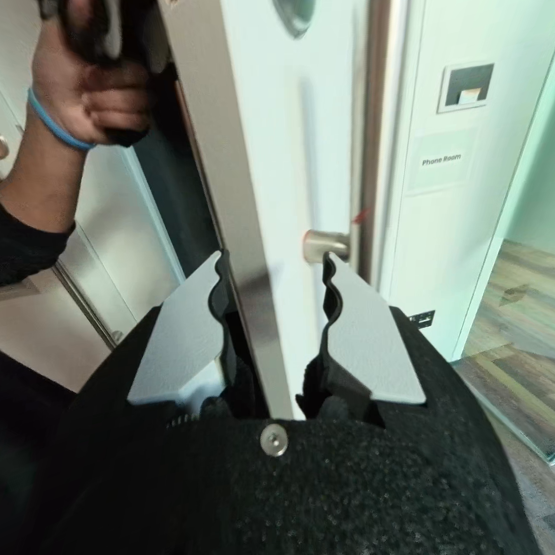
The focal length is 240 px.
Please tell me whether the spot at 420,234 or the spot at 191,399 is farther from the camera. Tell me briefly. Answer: The spot at 420,234, I'd say.
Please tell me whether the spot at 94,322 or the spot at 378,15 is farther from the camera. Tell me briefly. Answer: The spot at 94,322, I'd say.
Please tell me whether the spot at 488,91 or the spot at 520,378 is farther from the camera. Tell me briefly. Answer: The spot at 520,378, I'd say.
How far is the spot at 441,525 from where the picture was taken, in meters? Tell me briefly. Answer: The camera is 0.039 m from the spot at 441,525.
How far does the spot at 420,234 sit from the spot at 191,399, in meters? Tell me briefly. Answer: 1.157 m or so.
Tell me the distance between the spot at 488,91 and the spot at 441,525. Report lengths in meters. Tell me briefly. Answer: I'd say 1.199 m.
